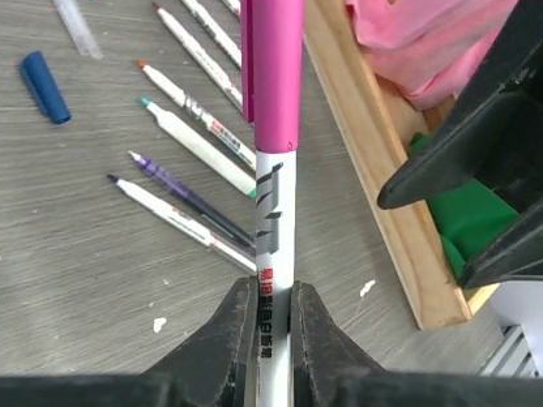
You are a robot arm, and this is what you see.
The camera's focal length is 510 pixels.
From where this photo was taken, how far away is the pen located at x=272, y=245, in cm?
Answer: Estimated at 13.3 cm.
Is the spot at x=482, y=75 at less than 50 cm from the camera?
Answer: yes
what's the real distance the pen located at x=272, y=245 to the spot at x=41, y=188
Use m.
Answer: Roughly 0.198 m in a straight line.
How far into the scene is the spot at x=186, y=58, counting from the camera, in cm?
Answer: Its depth is about 40.4 cm.
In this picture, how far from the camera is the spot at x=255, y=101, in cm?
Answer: That's 12.3 cm.
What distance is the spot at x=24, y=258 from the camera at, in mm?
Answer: Looks like 264 mm.
